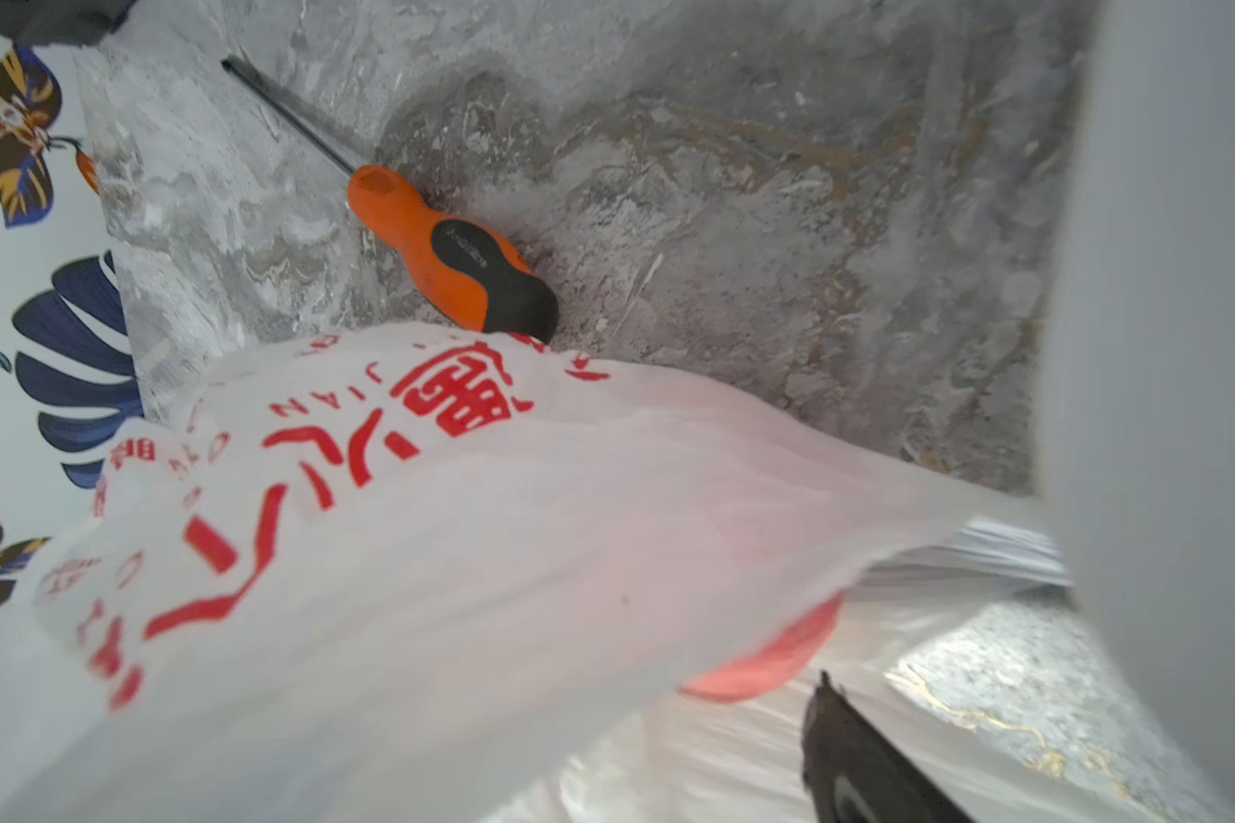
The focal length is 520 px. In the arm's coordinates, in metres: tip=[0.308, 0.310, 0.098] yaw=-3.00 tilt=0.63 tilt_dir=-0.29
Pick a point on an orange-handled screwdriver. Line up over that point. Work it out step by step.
Orange-handled screwdriver: at (455, 249)
Going straight down, the gripper lands at: (741, 544)
Offset right in the image ≈ -0.093 m
Offset up in the image ≈ 0.087 m
Image right, in the arm's axes = (cos(yaw), sin(yaw)) = (cos(-3.00), sin(-3.00)) = (-0.990, -0.141)
Image up, in the arm's axes = (-sin(yaw), cos(yaw)) = (0.141, -0.990)
Move = offset right · image right + offset up · image up = -0.093 · (-0.990, -0.141) + 0.087 · (0.141, -0.990) = (0.104, -0.073) m
Goal = tip + move = (0.308, 0.310) + (0.104, -0.073) = (0.412, 0.237) m
Length of the move = √(0.104² + (-0.073)²) = 0.127 m
Lined up before moving (within 0.02 m)? 0.127 ≥ 0.02, so no
